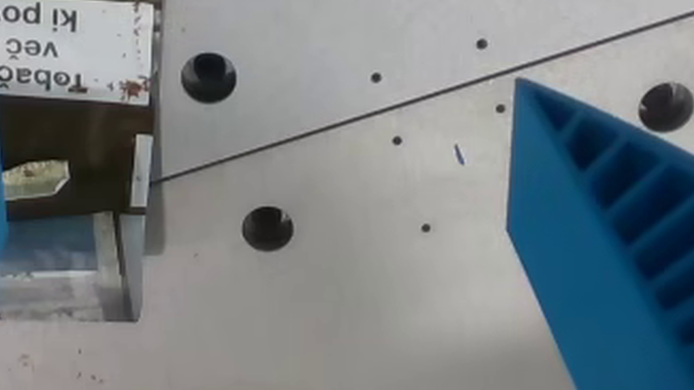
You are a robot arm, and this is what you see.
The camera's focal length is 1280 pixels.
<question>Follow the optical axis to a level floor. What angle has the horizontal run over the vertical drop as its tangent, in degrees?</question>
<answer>29</answer>
